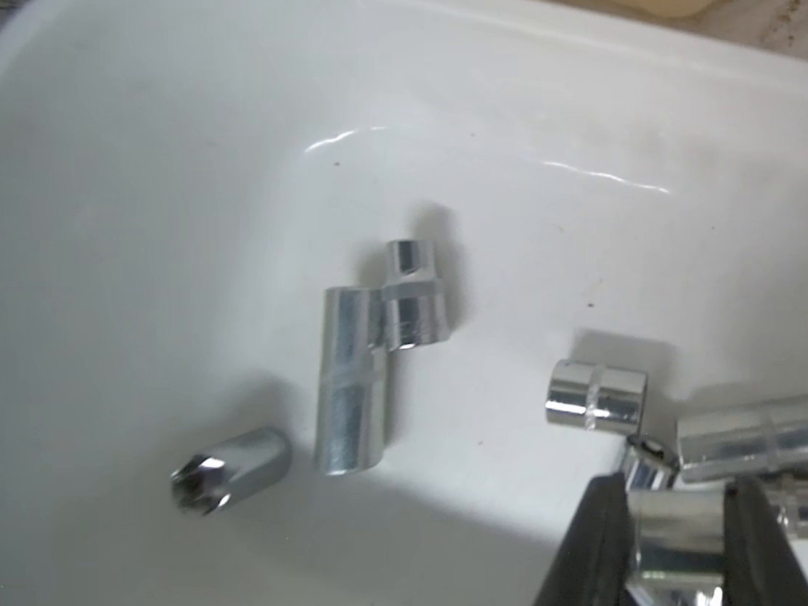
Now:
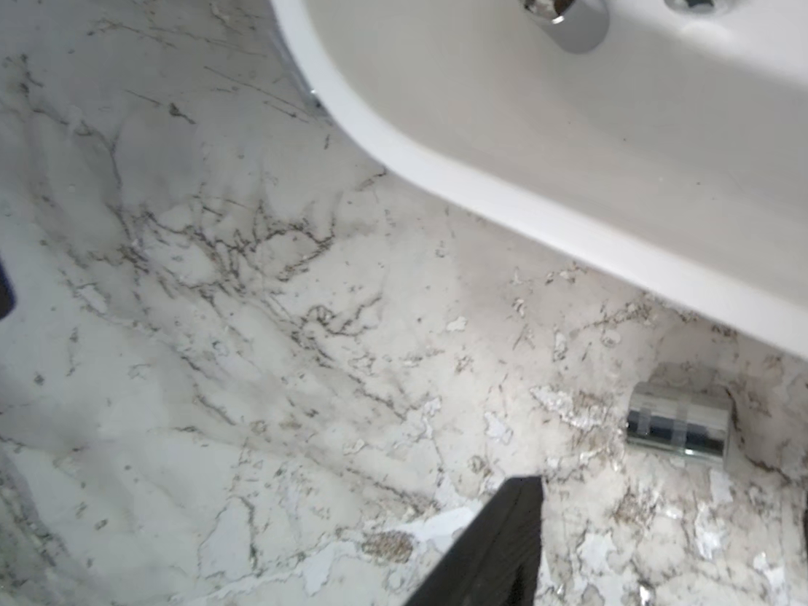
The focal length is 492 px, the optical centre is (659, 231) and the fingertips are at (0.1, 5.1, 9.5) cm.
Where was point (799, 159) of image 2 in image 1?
[452, 576]
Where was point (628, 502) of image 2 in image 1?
out of view
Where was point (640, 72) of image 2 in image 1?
[315, 507]
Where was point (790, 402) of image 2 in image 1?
out of view
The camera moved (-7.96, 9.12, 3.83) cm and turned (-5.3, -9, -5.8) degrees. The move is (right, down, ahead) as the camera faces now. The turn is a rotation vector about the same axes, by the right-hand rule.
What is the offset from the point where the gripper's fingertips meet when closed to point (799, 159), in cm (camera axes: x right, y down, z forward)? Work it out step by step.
Same point in image 1: (452, 576)
Lens distortion: small, but non-square pixels can throw off triangulation
Depth ≈ 12.2 cm
Right of the camera = (x - centre x) * depth / focal length = (799 - 659) * 12.2 / 492 = 3.5 cm
Down from the camera = (y - centre y) * depth / focal length = (159 - 231) * 12.2 / 492 = -1.8 cm
Offset = (right, down, depth) - fingertips = (3.5, -1.8, 12.2) - (0.1, 5.1, 9.5) = (3.4, -6.9, 2.7) cm
Would closing now pinch that exact spot? no
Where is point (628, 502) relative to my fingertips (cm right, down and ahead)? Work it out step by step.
Same point in image 1: out of view, so can't triangulate
Depth ≈ 13.4 cm
Right of the camera ≈ -0.9 cm
Down from the camera ≈ 6.9 cm
Offset = (right, down, depth) - fingertips = (-0.9, 6.9, 13.4) - (0.1, 5.1, 9.5) = (-1.0, 1.8, 3.9) cm
Would closing now pinch that exact spot? no
